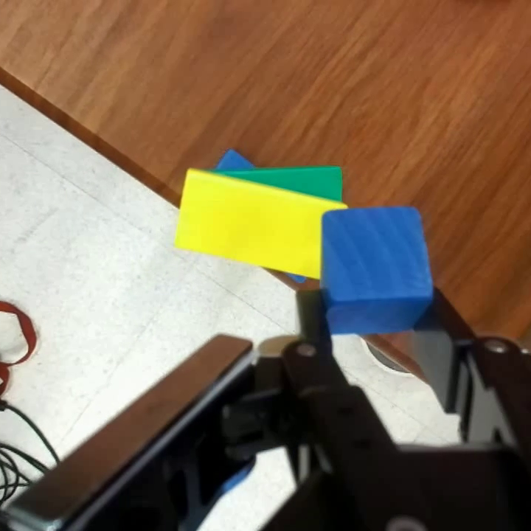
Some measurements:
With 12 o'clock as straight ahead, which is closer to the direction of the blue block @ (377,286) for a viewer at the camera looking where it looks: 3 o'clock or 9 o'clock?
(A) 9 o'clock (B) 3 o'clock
B
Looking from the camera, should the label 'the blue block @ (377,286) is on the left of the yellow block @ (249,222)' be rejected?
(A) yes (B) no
A
